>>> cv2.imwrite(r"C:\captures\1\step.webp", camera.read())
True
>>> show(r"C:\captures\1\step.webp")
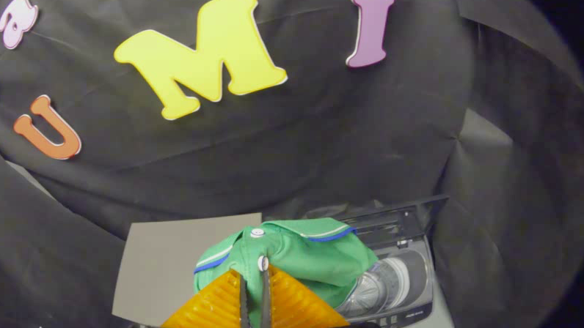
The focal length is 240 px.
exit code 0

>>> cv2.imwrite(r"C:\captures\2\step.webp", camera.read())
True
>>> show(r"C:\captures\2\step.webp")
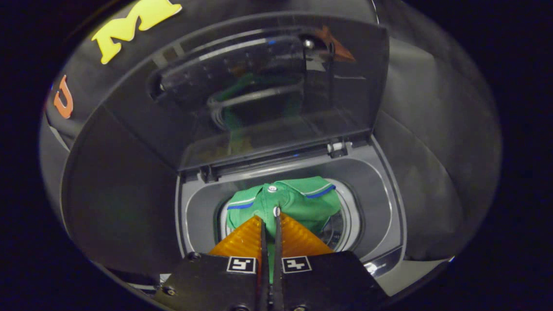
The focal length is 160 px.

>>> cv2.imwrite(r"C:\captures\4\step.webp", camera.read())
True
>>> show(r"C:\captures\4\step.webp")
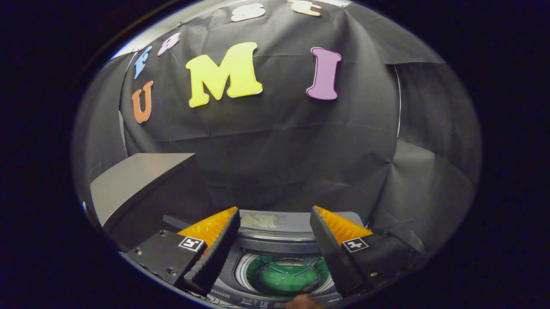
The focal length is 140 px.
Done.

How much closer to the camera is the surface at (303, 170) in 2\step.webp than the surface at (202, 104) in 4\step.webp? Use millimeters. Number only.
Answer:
277
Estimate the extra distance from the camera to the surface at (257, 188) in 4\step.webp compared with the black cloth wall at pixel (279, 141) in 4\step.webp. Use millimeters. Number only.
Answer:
109
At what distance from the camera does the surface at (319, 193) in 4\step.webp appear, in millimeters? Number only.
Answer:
704
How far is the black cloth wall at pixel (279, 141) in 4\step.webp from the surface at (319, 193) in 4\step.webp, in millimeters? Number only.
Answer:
387
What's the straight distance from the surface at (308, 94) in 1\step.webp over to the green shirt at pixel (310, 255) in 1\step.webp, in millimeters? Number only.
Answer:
567
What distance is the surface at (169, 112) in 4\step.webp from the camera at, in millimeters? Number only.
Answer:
541
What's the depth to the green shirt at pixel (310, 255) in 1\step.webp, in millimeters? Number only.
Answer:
146
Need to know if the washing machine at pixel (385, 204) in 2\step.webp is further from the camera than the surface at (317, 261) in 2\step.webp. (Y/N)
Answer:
Y
